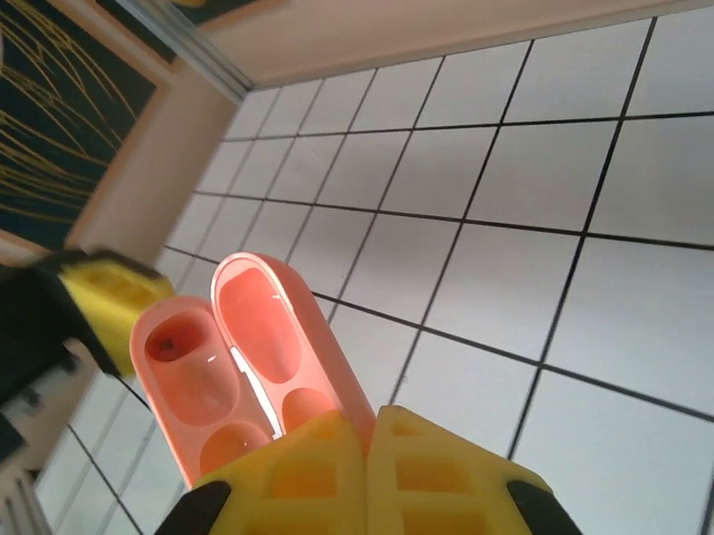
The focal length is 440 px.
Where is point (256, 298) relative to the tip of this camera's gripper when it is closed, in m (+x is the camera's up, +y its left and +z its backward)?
(0.028, 0.025, -0.008)

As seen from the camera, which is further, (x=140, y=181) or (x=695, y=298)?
(x=140, y=181)

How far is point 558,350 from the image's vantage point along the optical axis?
0.29 m

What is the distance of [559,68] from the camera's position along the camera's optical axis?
1.273 ft

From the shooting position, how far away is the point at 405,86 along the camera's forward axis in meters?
0.51

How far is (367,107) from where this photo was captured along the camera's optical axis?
1.753 ft

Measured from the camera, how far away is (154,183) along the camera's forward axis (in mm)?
740

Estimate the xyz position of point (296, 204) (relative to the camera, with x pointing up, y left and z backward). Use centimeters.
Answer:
(8.3, 7.4, -53.9)

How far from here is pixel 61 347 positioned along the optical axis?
0.20 m

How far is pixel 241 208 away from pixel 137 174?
237 millimetres

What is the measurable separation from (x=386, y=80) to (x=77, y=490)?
65.6 centimetres

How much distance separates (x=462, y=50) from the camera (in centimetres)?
47.4

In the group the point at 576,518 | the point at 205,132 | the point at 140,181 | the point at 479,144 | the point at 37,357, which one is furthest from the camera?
the point at 205,132

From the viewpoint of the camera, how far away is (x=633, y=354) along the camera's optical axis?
0.878 feet

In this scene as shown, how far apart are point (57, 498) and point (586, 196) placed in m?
0.73

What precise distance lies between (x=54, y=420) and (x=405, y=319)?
631 millimetres

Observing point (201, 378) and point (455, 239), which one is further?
point (455, 239)

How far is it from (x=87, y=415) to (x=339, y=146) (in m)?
0.52

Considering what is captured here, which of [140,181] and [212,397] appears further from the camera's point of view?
[140,181]

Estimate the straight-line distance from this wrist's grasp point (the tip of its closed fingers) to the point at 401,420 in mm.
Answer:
13

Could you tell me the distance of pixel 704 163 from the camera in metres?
0.29

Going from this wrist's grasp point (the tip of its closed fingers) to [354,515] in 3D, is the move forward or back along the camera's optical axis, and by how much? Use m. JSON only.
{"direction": "back", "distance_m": 0.037}

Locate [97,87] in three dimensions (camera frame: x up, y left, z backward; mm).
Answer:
(279, 392, -660)

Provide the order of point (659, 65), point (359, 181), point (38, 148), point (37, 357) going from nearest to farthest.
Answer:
point (37, 357)
point (659, 65)
point (359, 181)
point (38, 148)

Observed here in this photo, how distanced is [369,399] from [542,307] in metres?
0.15

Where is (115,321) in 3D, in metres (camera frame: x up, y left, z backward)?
(-0.020, 0.099, -0.180)

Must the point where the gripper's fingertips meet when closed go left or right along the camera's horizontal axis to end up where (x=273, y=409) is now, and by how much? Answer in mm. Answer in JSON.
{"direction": "left", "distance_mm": 22}
